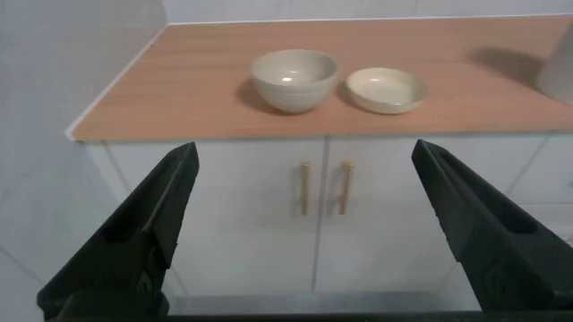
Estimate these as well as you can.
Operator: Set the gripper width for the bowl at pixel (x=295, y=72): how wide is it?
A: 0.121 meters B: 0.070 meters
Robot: A
